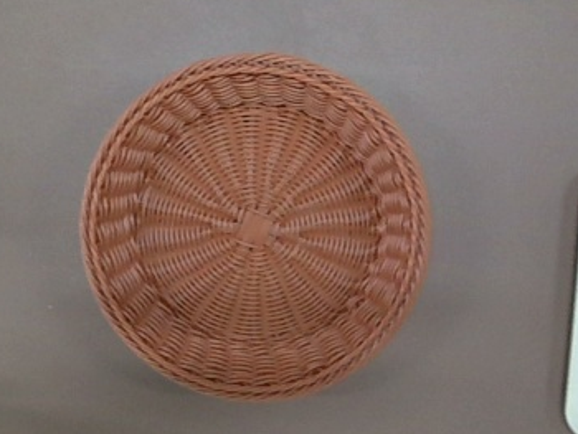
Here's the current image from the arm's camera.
Taking depth into account, point (390, 198) and point (451, 230) are 78 millimeters apart.
From where the picture was taken, point (149, 325) is about 567 millimeters away.
Between point (149, 325) and point (5, 88), the distance is 250 millimeters.
From the lens, point (390, 198) is about 558 millimeters away.
Point (451, 230) has a depth from the camera of 596 millimeters.
